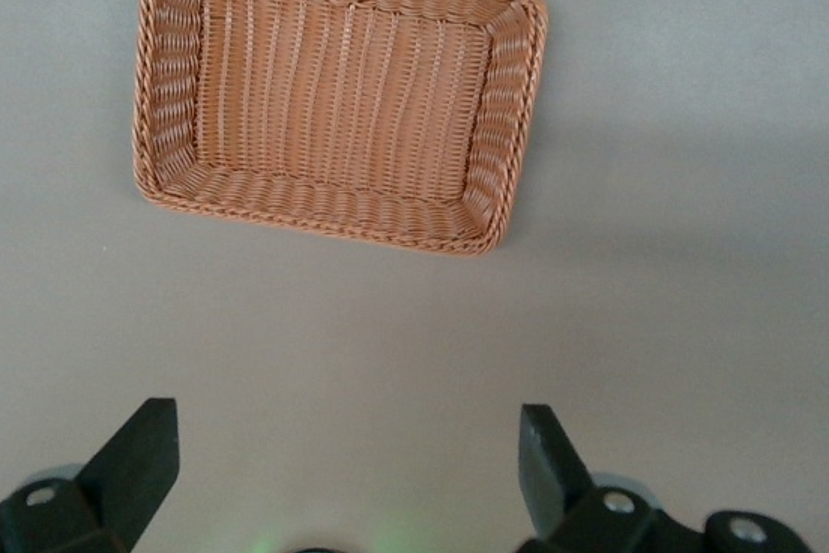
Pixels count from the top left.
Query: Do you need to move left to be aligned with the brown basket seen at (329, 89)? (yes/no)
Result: yes
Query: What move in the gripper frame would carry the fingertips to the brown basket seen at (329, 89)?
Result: left: 1.8 in; up: 5.8 in; forward: 16.3 in
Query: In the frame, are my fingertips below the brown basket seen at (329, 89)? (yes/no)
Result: yes
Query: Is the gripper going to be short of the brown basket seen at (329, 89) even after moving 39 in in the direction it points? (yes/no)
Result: no
